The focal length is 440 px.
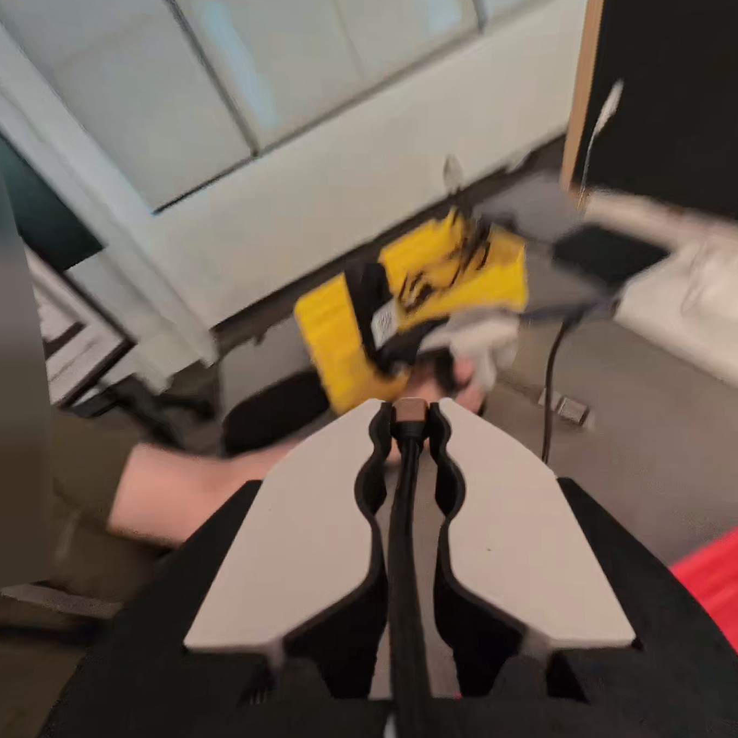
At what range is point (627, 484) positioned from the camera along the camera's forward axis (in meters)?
0.348

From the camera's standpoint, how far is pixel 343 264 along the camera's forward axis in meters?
3.087

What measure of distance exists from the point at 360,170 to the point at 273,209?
1.952ft

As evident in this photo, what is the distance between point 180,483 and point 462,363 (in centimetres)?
33.0

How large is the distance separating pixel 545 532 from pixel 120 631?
7.1cm

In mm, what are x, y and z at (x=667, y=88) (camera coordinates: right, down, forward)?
(246, -224, 367)

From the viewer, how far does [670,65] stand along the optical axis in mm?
362

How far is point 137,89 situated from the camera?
264.7 centimetres

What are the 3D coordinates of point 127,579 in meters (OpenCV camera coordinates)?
(-0.257, 0.232, 0.479)

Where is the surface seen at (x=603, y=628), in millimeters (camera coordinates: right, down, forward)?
(35, 39, 57)

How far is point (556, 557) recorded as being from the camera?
0.230 feet

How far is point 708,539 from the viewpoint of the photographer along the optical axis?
28.7 centimetres

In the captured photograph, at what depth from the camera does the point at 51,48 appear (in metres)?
2.517

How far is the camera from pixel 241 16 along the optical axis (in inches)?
103.23

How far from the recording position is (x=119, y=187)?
8.982ft

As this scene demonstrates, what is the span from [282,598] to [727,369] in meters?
0.477

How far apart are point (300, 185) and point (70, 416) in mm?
2691
